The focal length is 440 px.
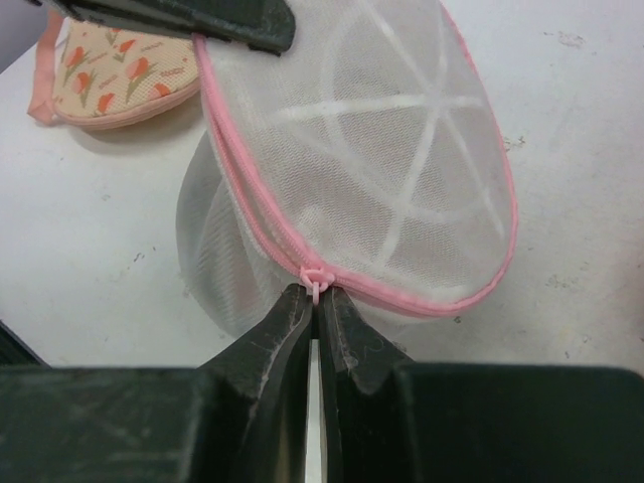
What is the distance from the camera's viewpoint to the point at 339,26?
6.24 inches

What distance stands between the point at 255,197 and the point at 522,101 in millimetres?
333

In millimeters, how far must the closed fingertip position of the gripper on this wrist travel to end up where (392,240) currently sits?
33

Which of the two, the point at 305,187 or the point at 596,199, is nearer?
the point at 305,187

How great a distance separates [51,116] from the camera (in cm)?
47.8

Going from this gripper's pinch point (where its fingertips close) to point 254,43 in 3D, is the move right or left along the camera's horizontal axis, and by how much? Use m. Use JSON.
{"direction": "left", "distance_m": 0.020}

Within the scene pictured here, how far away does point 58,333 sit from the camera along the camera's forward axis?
0.36 metres

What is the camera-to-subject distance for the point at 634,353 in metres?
0.28

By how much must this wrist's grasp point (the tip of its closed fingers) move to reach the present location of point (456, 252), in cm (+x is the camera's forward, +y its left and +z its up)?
(1.5, -5.3, 1.4)

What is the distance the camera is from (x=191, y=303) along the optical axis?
1.147 ft

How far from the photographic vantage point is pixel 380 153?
0.512 ft

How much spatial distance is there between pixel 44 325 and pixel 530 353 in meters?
0.38

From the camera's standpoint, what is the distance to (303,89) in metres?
0.15

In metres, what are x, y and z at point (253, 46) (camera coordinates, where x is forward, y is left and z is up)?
(0.148, 0.023, 0.066)

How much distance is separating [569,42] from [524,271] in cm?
24.6

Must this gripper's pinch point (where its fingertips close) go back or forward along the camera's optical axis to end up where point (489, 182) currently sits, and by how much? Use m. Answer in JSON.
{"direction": "forward", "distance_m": 0.030}

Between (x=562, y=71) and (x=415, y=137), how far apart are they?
31.6 cm

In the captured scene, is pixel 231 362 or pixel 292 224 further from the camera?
pixel 292 224

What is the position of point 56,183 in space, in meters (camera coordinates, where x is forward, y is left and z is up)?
(0.440, 0.269, 0.059)

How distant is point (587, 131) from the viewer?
359 millimetres

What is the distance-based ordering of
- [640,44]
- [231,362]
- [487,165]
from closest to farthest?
[231,362] → [487,165] → [640,44]

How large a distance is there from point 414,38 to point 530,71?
287mm

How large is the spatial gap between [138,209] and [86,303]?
0.10 meters

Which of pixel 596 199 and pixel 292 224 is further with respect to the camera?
pixel 596 199

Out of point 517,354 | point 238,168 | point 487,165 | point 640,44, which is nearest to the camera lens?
point 238,168

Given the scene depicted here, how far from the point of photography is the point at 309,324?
11.3 cm

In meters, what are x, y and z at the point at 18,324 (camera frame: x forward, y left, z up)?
(0.371, 0.260, -0.071)
